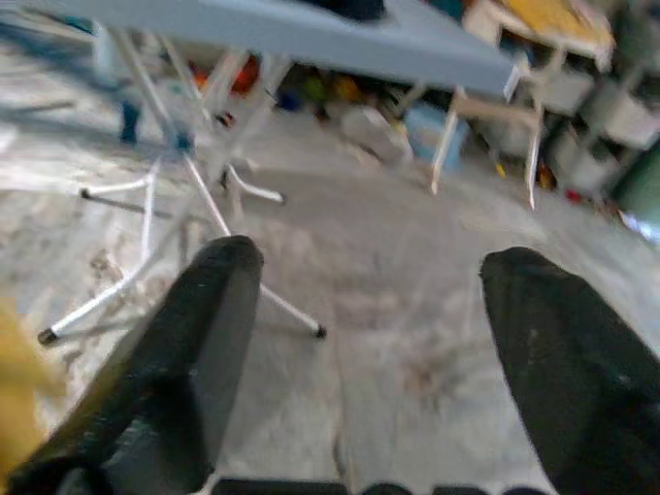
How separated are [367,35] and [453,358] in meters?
0.847

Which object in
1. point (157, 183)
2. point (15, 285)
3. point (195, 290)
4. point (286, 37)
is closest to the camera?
point (195, 290)

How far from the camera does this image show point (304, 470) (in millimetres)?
783

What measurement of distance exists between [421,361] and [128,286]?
698 millimetres

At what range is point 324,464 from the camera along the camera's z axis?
0.799 meters

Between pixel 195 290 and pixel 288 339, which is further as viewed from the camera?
pixel 288 339

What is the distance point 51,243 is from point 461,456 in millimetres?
1055

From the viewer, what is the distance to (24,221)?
3.362ft

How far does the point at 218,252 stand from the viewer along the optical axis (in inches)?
3.27

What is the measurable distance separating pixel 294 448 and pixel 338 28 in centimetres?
72.7

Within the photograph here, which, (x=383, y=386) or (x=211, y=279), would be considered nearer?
(x=211, y=279)

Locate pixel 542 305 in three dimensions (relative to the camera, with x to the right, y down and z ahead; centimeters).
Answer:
(3.8, 1.1, 7.4)

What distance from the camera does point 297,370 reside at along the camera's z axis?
3.029 ft

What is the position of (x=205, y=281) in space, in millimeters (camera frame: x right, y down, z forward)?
(-21, 7, 73)

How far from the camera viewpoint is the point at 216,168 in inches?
31.03

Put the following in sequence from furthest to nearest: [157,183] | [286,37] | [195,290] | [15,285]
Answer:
[157,183]
[15,285]
[286,37]
[195,290]

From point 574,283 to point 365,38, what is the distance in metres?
0.452

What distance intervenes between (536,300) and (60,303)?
3.376 ft

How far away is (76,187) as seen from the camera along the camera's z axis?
1.159m

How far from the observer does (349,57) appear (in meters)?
0.466

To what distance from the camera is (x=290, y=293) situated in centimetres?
108.2

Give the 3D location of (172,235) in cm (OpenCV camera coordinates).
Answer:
(-31.2, -1.4, 83.3)
